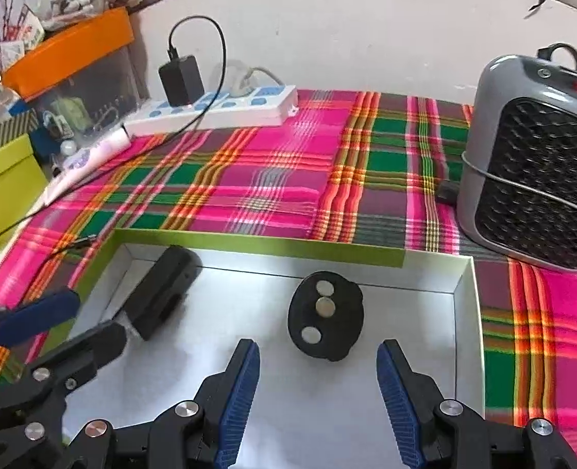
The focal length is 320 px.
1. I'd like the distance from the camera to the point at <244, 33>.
17.7 inches.
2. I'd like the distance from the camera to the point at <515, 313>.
6.1 inches.
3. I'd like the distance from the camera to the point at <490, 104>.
5.3 inches.
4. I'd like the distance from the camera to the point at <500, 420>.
4.5 inches.
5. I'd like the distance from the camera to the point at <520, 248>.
6.5 inches.
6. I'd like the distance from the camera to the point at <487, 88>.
5.3 inches.
